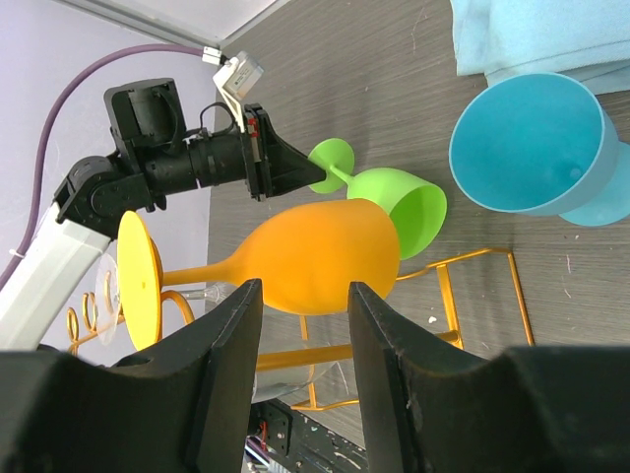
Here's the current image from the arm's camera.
Depth reading at pixel 478,262 in centimetres? -> 41.0
Say which is more distant from the camera: pixel 331,112 or pixel 459,102. -> pixel 331,112
Pixel 179,348 vs pixel 406,282, which is nearer the lens? -> pixel 179,348
